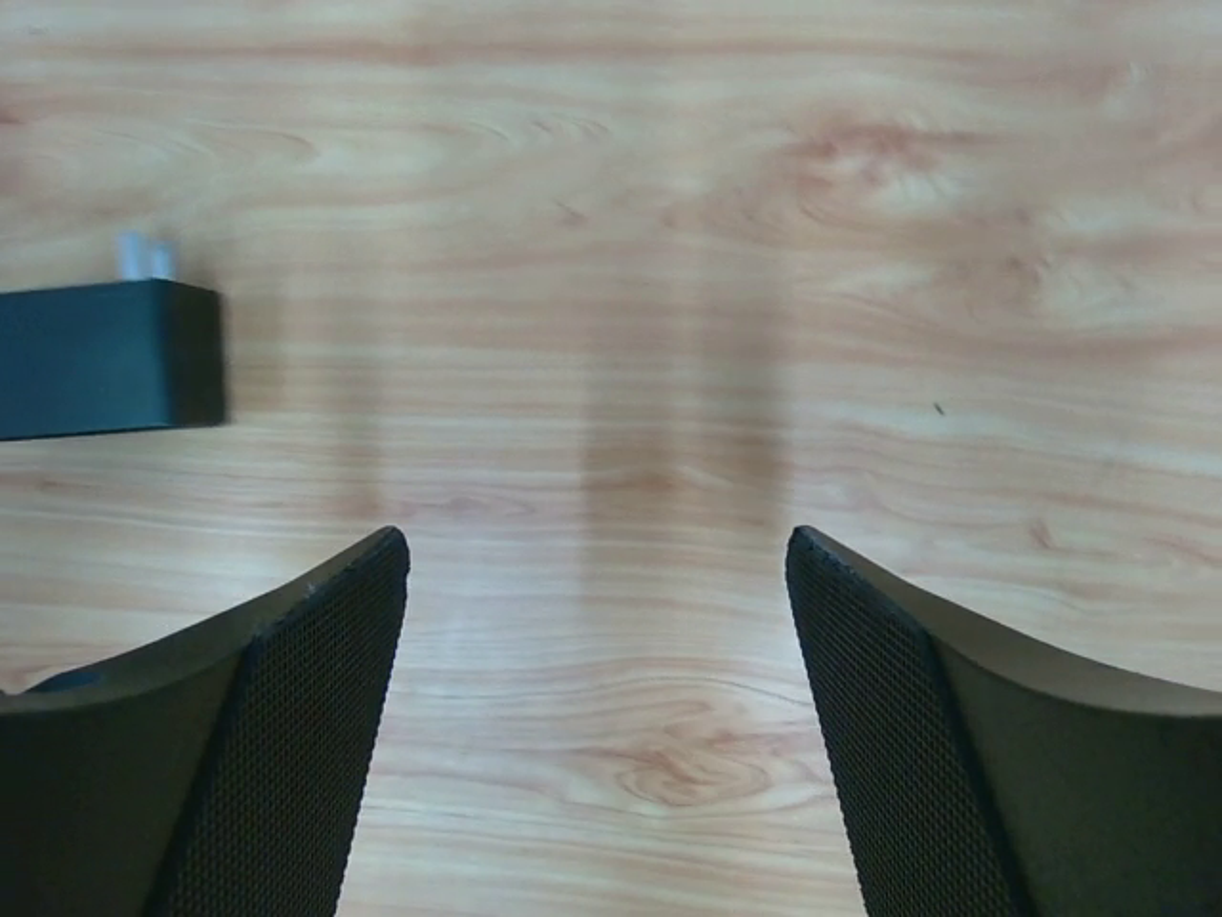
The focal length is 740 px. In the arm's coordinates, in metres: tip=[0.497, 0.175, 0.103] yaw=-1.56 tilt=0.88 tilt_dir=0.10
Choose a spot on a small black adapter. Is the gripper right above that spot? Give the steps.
Small black adapter: pixel (104, 358)
Where the gripper would land: (627, 525)
Offset right in the picture: about -0.147 m
Offset up in the picture: about 0.050 m
Picture right, in the arm's axes = (cos(yaw), sin(yaw)) = (cos(-1.56), sin(-1.56)) = (0.011, -1.000)
Picture up, in the arm's axes = (-sin(yaw), cos(yaw)) = (1.000, 0.011)
Move = offset right * picture right + offset up * picture up = -0.147 * (0.011, -1.000) + 0.050 * (1.000, 0.011) = (0.048, 0.148) m
Goal = tip + move = (0.497, 0.175) + (0.048, 0.148) = (0.545, 0.323) m
Length of the move = sqrt(0.048^2 + 0.148^2) = 0.156 m
Lined up (within 0.02 m)? 0.156 >= 0.02, so no
